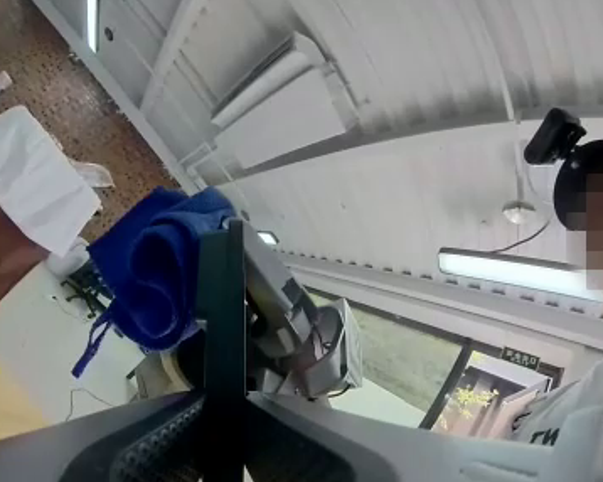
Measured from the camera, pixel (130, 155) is 11 feet away.
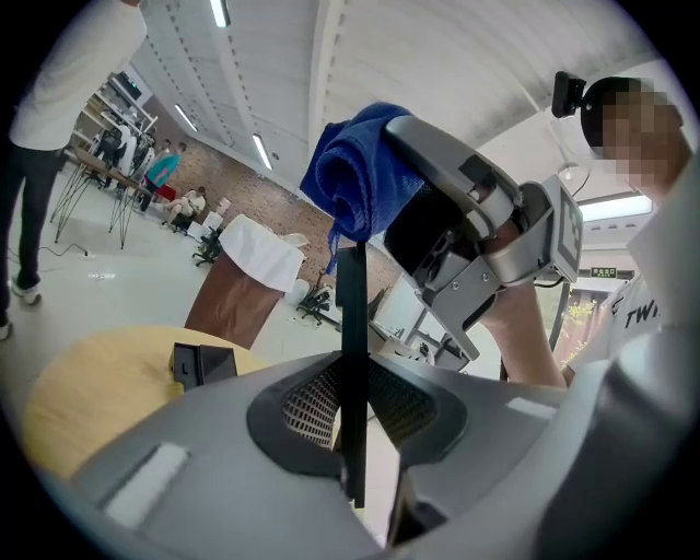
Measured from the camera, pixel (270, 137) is 9 feet away.
